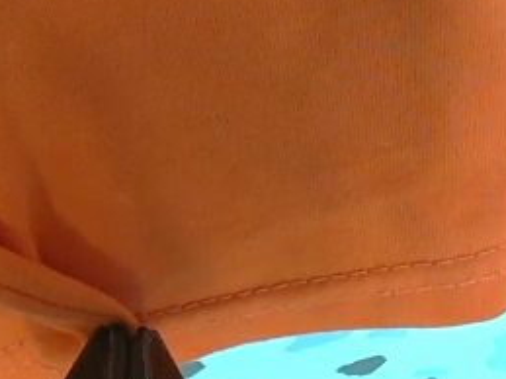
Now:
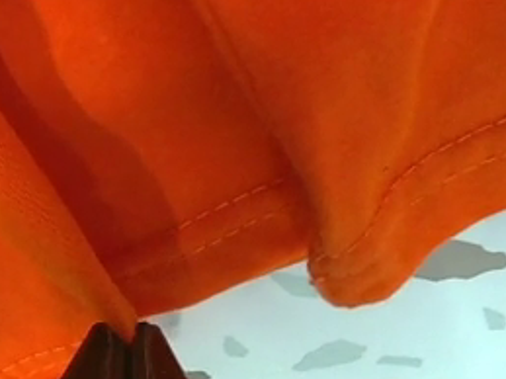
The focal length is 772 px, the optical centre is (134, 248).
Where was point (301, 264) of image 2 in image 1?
hidden
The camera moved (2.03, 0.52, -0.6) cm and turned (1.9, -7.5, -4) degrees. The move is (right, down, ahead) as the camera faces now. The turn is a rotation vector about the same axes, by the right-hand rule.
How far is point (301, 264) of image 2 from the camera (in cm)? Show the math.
In image 1: hidden, so can't triangulate
Depth ≈ 15.8 cm
